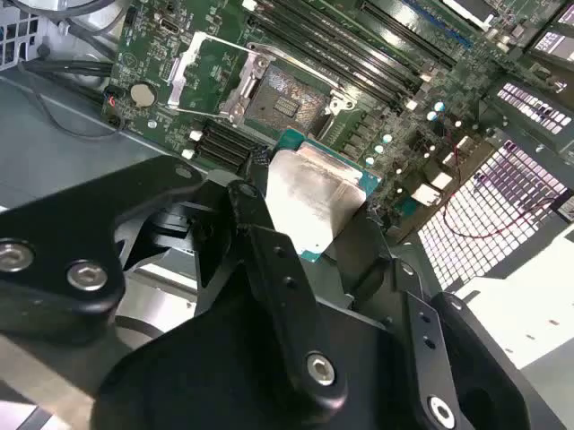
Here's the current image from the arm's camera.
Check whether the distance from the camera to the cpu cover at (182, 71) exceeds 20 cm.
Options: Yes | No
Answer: Yes
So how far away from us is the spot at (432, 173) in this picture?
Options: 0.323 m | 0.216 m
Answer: 0.323 m
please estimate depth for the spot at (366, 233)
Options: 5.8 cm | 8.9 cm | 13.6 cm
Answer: 13.6 cm
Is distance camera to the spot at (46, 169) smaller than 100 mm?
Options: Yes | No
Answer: No
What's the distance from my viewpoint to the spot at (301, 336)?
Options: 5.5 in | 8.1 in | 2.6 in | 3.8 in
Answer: 2.6 in
